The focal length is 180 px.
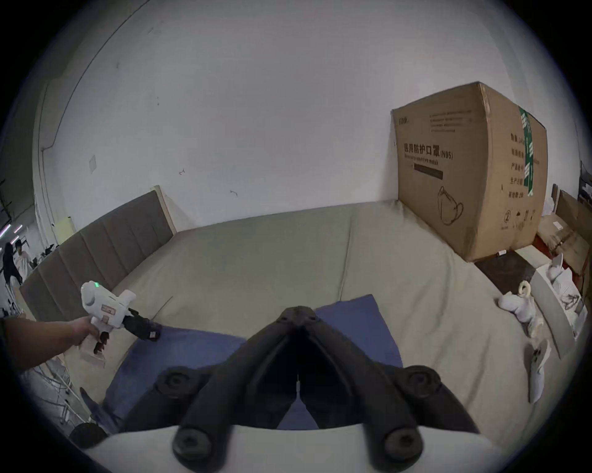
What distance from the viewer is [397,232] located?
0.554m

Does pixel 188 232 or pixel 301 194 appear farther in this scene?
pixel 188 232

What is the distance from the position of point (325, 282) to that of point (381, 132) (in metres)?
0.799

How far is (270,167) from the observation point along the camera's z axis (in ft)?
2.869

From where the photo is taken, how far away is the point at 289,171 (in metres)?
0.878

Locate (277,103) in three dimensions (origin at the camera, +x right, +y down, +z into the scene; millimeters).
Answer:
(-91, -668, 710)

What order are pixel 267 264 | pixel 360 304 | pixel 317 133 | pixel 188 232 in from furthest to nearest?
pixel 188 232 → pixel 317 133 → pixel 267 264 → pixel 360 304

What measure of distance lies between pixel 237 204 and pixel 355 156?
0.719 meters

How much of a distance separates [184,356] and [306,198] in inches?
34.15

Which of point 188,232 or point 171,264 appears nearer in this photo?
point 171,264

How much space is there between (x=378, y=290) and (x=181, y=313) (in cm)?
51.4

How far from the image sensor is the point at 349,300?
351 millimetres

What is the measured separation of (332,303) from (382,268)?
16.9 cm

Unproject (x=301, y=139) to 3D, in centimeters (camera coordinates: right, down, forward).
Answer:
(2.9, -48.9, 79.2)

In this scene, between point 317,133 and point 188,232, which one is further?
point 188,232

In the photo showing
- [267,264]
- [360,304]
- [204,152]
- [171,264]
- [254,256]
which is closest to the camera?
[360,304]

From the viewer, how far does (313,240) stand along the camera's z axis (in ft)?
2.031

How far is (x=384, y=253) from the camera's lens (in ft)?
1.538

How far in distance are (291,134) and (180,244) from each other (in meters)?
0.849

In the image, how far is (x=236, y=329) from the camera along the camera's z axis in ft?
1.087

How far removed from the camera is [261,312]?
0.368 meters

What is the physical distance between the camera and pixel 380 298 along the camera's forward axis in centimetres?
33.6

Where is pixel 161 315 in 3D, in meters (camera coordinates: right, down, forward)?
(-0.398, 0.233, 0.386)
